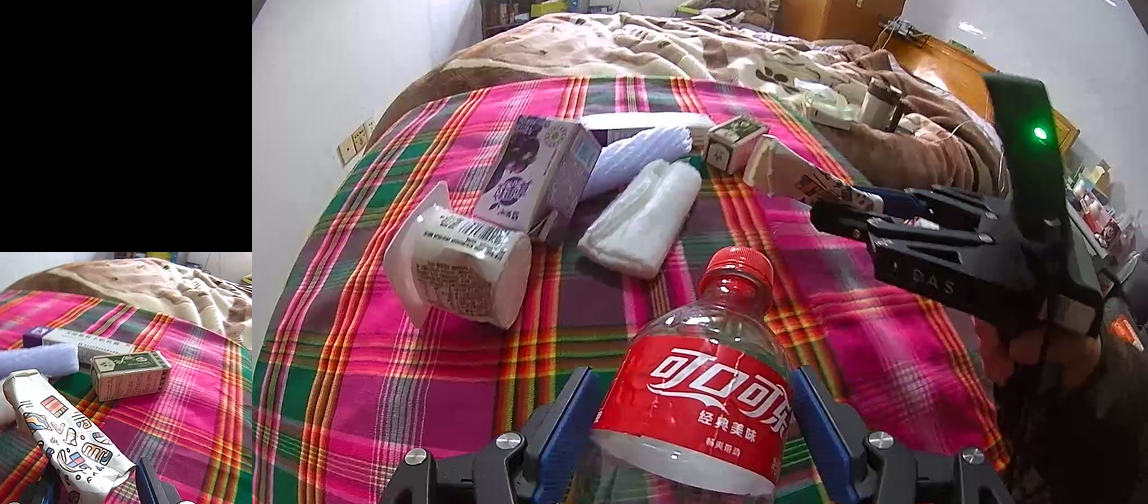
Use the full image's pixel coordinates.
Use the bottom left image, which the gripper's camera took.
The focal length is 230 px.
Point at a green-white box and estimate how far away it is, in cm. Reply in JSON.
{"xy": [128, 375], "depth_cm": 19.7}
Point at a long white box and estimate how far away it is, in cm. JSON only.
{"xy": [87, 340], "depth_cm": 25.8}
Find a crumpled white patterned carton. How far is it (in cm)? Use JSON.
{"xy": [65, 436], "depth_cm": 10.5}
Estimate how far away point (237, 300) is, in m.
0.664
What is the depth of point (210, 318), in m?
0.540
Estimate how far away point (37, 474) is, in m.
0.156
